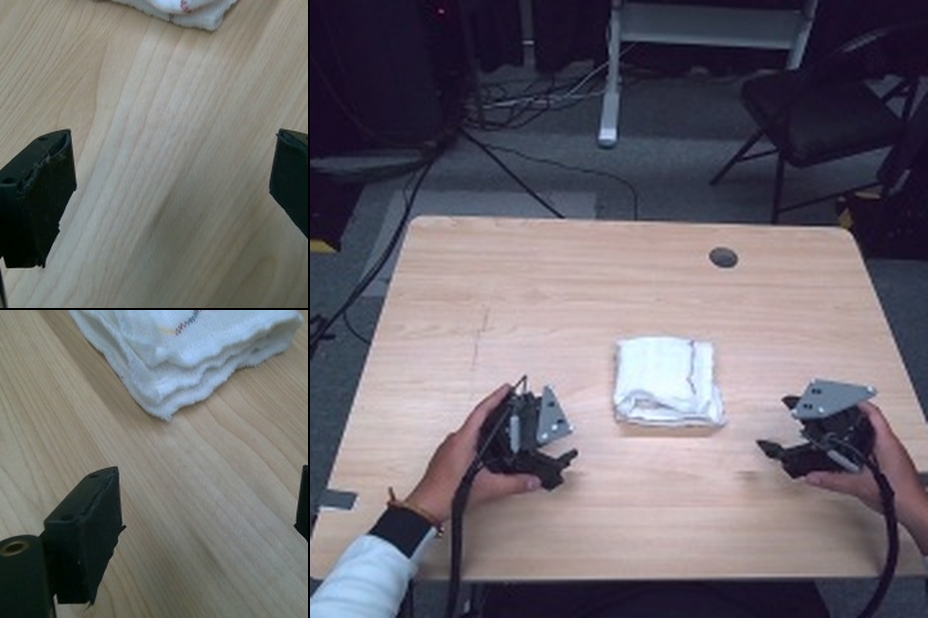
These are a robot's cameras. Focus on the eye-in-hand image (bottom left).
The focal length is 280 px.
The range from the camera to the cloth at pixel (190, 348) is 16.4 centimeters.
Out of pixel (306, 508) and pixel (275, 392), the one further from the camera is pixel (275, 392).
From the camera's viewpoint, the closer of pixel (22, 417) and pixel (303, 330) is pixel (22, 417).
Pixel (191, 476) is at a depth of 15.1 centimeters.
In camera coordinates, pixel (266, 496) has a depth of 15.0 centimeters.
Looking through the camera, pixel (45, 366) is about 17.1 centimeters away.
